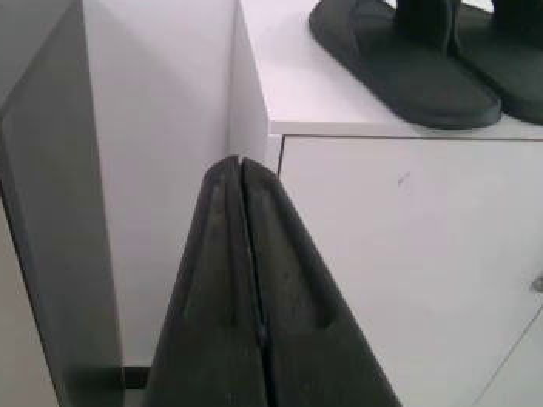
how far away is the spot at (39, 210) from the camera in this shot
I need it in cm. Answer in JSON.
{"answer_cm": 45.2}
What's the camera's distance to the spot at (432, 239)? I need it in cm. Answer in JSON.
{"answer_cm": 47.1}
Of the spot at (480, 39) and the spot at (99, 154), which is a longer way from the camera? Answer in JSON.
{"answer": "spot at (99, 154)"}
I need to know: is the spot at (381, 42) over 70 cm from the camera? Answer in JSON.
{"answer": false}
